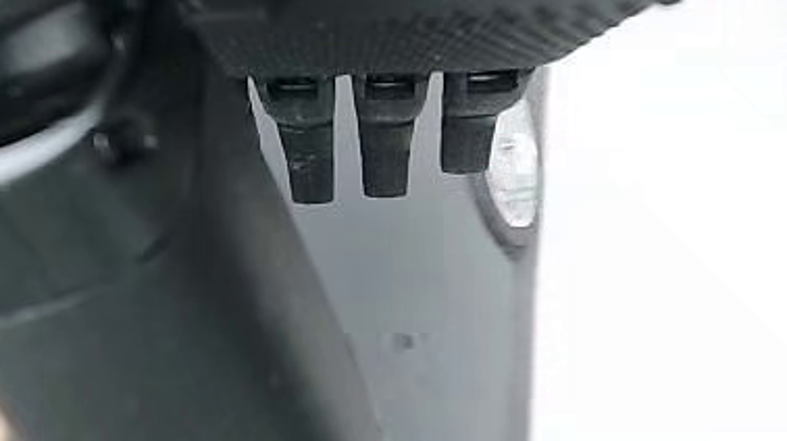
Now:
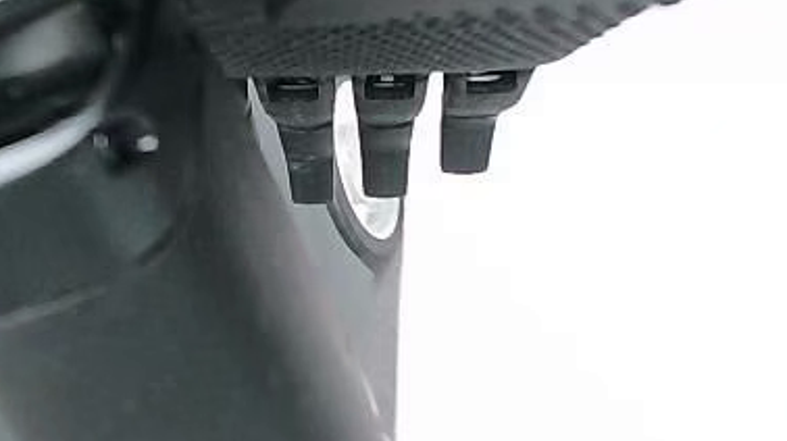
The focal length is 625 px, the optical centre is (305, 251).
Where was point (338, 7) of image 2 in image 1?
on the gripper
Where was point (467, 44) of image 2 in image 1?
on the gripper
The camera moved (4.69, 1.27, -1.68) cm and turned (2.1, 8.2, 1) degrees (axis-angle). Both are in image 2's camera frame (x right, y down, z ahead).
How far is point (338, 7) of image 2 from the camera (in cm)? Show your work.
In image 1: it moves with the camera, so can't triangulate
Depth by eye: about 5.9 cm
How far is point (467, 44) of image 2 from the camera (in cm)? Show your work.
In image 1: it moves with the camera, so can't triangulate
Depth by eye: about 7.3 cm
